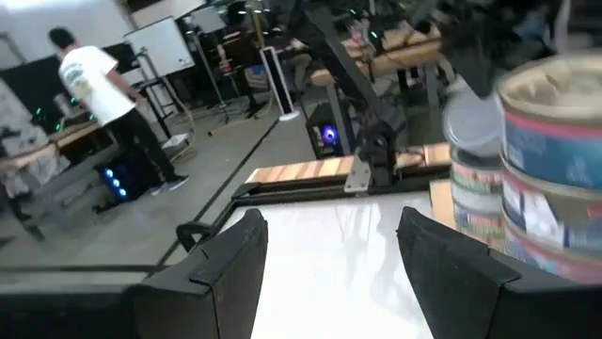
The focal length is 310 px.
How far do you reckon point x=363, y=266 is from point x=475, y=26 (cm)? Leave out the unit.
36.4
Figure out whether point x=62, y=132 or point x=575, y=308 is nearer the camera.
point x=575, y=308
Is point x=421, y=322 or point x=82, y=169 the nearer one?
point x=421, y=322
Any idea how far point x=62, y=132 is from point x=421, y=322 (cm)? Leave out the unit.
415.7
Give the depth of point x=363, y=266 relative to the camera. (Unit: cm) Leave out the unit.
49.7
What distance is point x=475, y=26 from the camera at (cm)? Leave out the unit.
31.1
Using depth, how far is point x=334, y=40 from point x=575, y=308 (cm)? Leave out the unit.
54.7
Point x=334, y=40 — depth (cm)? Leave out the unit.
53.1
